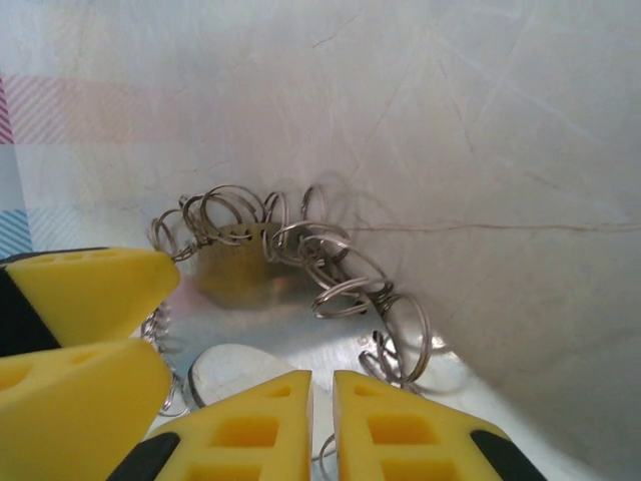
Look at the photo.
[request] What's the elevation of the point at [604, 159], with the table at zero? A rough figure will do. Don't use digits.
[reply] zero centimetres
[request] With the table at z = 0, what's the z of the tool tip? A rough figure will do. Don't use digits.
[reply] three centimetres
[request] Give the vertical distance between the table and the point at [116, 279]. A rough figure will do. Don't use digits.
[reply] four centimetres
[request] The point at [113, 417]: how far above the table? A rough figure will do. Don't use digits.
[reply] seven centimetres
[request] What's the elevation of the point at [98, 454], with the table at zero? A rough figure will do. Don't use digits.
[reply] seven centimetres
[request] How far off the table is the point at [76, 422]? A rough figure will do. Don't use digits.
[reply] seven centimetres
